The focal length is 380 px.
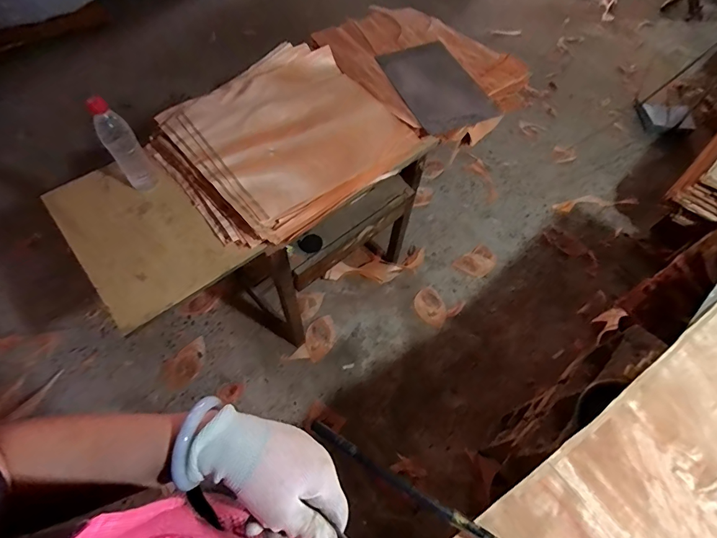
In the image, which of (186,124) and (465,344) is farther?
(465,344)

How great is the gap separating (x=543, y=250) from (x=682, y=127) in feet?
4.274

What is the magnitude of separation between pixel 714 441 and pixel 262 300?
4.501ft

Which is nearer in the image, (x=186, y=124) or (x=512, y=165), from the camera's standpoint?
(x=186, y=124)

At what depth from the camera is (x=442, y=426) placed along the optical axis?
137.6 centimetres

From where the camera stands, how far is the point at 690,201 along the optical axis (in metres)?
1.454

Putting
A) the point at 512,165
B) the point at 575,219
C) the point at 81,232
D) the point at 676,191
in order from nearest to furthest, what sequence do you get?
the point at 81,232
the point at 676,191
the point at 575,219
the point at 512,165

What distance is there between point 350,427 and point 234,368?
0.484 meters

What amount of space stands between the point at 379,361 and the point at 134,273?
92.2 cm

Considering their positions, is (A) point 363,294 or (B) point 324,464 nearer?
(B) point 324,464

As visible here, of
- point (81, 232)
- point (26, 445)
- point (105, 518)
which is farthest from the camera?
point (81, 232)

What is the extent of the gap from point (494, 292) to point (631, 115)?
1599 mm

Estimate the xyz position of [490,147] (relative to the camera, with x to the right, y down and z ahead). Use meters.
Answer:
(0.719, -0.661, 2.066)

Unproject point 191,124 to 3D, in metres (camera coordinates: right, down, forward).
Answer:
(-0.408, -0.352, 0.930)

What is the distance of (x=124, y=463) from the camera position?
0.321 m

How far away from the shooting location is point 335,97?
101.1 centimetres

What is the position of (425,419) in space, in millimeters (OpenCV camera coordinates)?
(242, 548, 1382)

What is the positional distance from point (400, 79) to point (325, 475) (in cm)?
106.5

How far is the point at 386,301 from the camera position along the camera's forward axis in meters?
1.586

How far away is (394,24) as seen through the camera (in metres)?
1.211

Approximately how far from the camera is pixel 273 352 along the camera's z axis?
146.0 cm

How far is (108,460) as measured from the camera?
0.319m

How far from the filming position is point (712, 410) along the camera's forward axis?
0.604 meters
